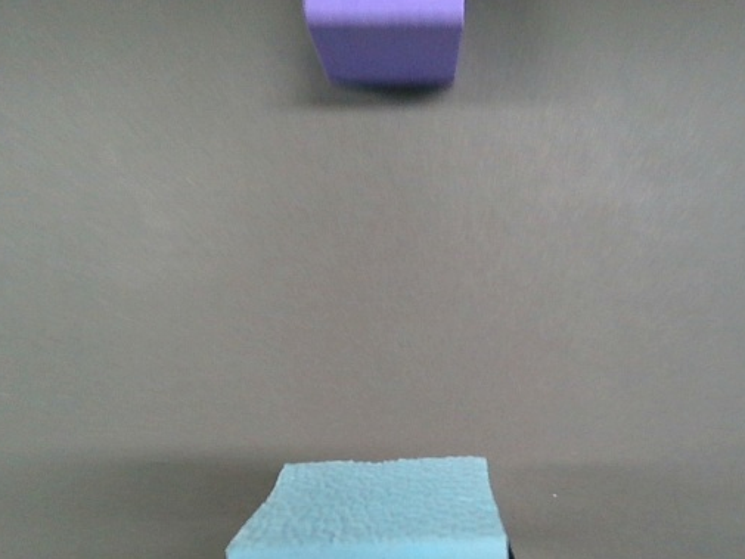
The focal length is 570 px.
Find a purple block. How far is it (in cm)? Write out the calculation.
Location: (373, 42)
Endpoints: (314, 42), (459, 42)
Size in the image = 459 - 314 = 145 px
Physical size ≈ 6.0 cm
Depth = focal length · physical size / size in the image = 570 · 6.0 / 145 = 23.6 cm
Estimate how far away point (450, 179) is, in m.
0.277
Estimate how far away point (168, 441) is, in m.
0.287
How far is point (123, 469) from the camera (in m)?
0.288
